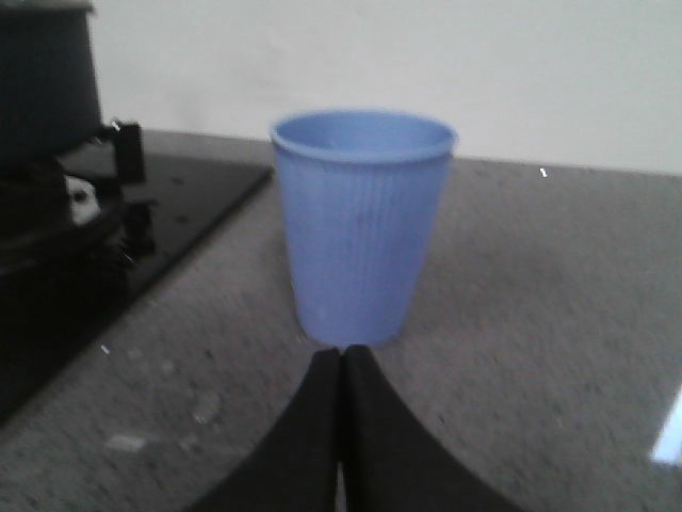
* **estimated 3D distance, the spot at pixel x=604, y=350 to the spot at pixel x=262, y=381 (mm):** 169
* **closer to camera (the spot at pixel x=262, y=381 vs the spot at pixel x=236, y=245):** spot at pixel x=262, y=381
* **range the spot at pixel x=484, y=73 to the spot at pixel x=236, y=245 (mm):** 312
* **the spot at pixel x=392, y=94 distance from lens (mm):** 537
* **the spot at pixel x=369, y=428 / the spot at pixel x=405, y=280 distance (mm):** 167
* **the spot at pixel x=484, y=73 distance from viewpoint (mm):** 512
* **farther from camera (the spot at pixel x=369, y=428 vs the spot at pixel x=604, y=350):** spot at pixel x=604, y=350
